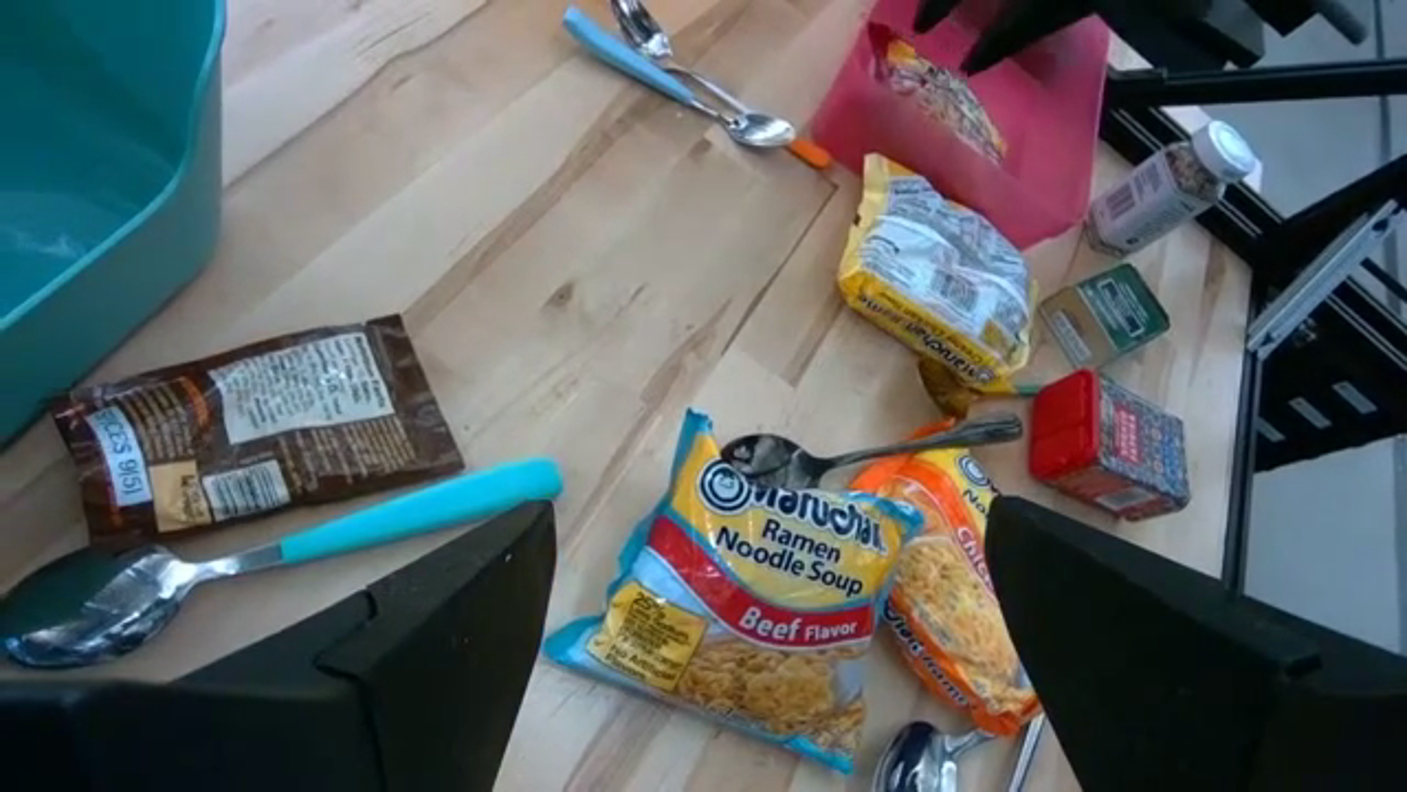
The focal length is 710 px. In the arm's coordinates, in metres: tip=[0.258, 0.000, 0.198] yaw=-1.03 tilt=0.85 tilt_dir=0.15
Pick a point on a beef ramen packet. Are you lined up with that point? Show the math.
Beef ramen packet: pixel (730, 634)
Spot straight below the gripper: (531, 647)
Error right in the picture: about 0.070 m
Error up in the picture: about 0.004 m
Picture right, in the arm's axes = (cos(yaw), sin(yaw)) = (cos(-1.03), sin(-1.03)) = (0.515, -0.857)
Picture up, in the arm's axes = (-sin(yaw), cos(yaw)) = (0.857, 0.515)
Move = error right * picture right + error up * picture up = 0.070 * (0.515, -0.857) + 0.004 * (0.857, 0.515) = (0.039, -0.058) m
Target = tip + move = (0.258, 0.000) + (0.039, -0.058) = (0.297, -0.058) m
Length of the move = sqrt(0.039^2 + (-0.058)^2) = 0.070 m
Lined up (within 0.02 m)? 0.070 >= 0.02, so no
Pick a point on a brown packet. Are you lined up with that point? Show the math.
Brown packet: pixel (291, 421)
Spot straight below the gripper: (531, 647)
Error right in the picture: about -0.102 m
Error up in the picture: about 0.079 m
Picture right, in the arm's axes = (cos(yaw), sin(yaw)) = (cos(-1.03), sin(-1.03)) = (0.515, -0.857)
Picture up, in the arm's axes = (-sin(yaw), cos(yaw)) = (0.857, 0.515)
Move = error right * picture right + error up * picture up = -0.102 * (0.515, -0.857) + 0.079 * (0.857, 0.515) = (0.015, 0.128) m
Target = tip + move = (0.258, 0.000) + (0.015, 0.128) = (0.273, 0.128) m
Length of the move = sqrt(0.015^2 + 0.128^2) = 0.129 m
Lined up (within 0.02 m)? 0.129 >= 0.02, so no
